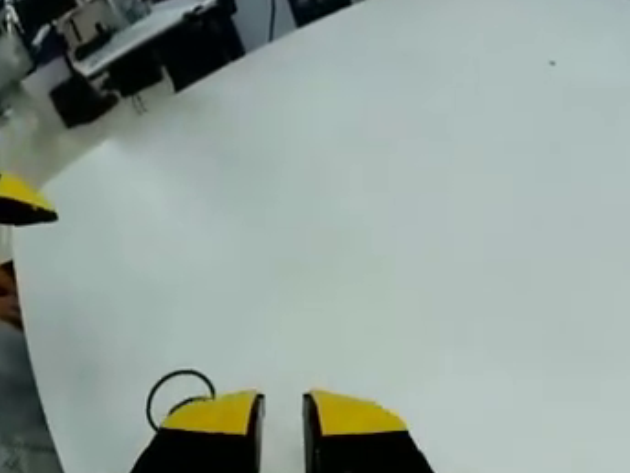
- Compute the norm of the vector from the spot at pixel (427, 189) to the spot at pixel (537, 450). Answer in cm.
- 19 centimeters
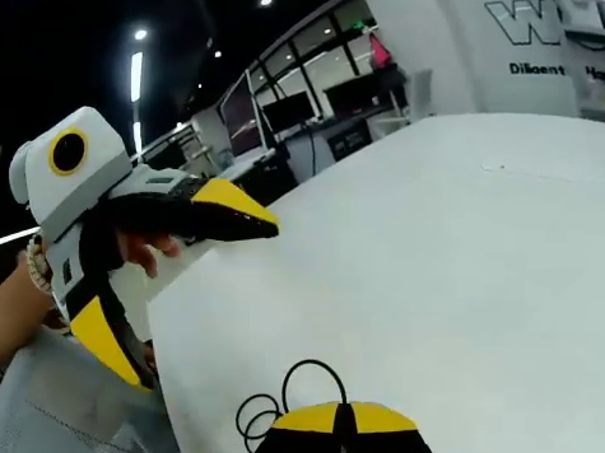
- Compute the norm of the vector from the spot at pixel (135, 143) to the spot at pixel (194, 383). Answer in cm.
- 538 centimeters
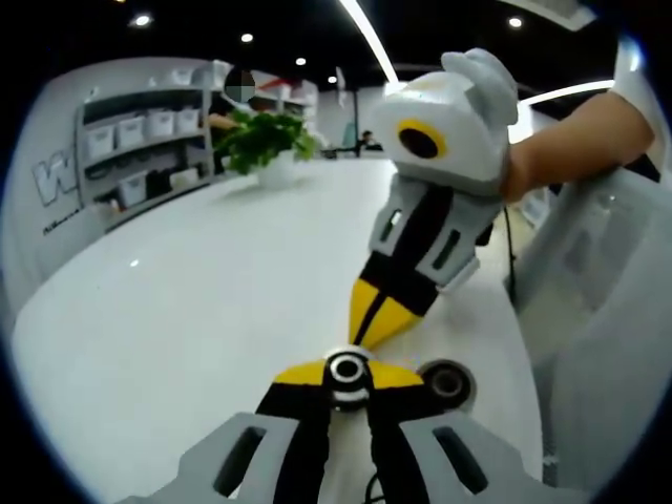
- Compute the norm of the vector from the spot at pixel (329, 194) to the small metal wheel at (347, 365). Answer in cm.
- 52 centimeters
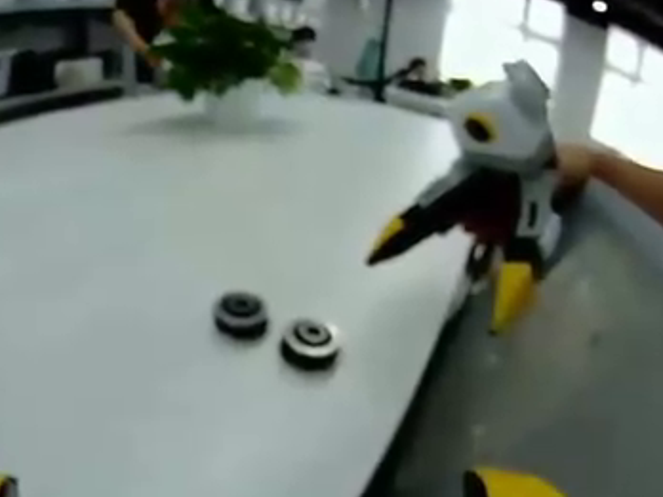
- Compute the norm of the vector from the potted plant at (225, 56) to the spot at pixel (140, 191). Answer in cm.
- 44 centimeters
